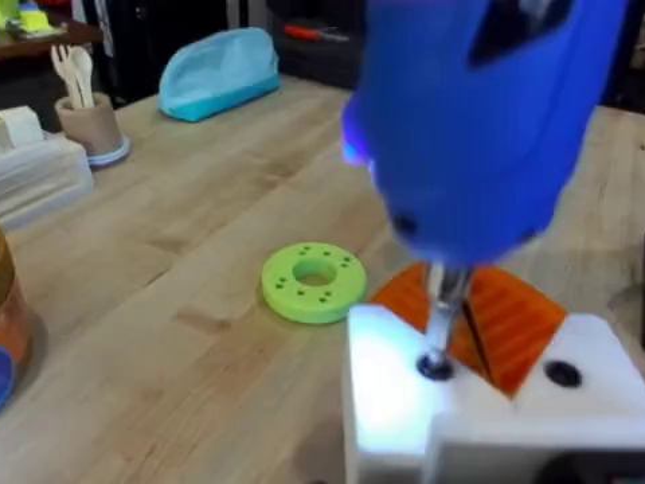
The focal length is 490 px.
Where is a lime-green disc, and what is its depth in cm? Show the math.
Location: (315, 274)
Edges: (262, 283), (364, 283)
Apparent size = 364 − 262 = 102 px
True size ≈ 8.5 cm
Distance = focal length × true size / apparent size = 490 × 8.5 / 102 = 40.8 cm
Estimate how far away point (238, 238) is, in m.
0.479
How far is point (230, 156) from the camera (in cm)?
61.6
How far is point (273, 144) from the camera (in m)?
0.652
